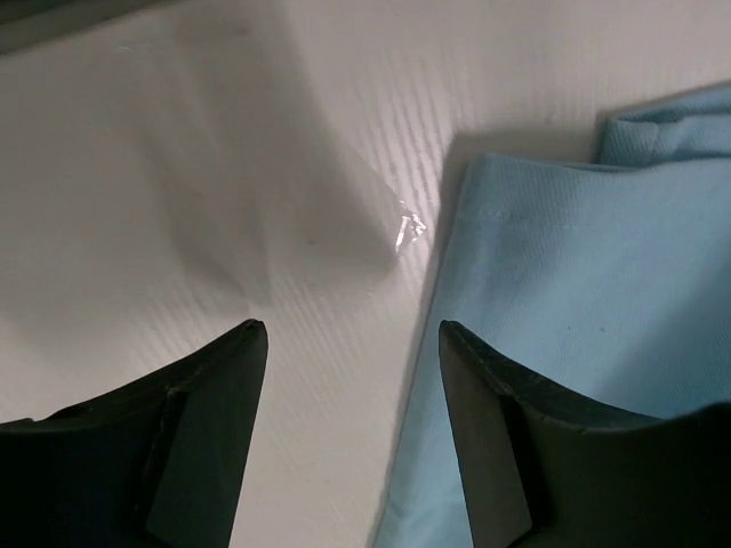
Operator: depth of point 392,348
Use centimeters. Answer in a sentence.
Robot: Seen from the camera, point 392,348 lies at a depth of 18.4 cm.
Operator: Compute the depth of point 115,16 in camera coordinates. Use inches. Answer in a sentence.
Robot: The distance between the lens and point 115,16 is 4.3 in.
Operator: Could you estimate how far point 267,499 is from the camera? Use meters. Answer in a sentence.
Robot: The distance between the lens and point 267,499 is 0.212 m.
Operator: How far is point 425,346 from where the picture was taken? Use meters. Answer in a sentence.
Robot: The distance from the camera to point 425,346 is 0.187 m.
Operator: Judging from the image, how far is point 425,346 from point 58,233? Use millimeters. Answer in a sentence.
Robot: The segment joining point 425,346 and point 58,233 has a length of 135 mm.
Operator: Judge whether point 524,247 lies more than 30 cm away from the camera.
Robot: no
